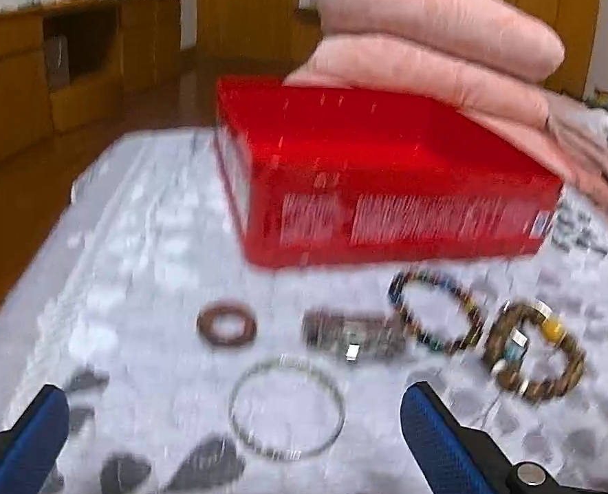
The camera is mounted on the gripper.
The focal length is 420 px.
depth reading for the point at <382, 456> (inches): 6.1
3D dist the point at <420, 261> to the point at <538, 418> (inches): 5.1
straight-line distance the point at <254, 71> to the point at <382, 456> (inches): 128.6
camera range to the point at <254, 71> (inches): 120.6
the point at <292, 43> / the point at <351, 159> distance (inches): 139.0
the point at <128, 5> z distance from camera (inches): 73.1
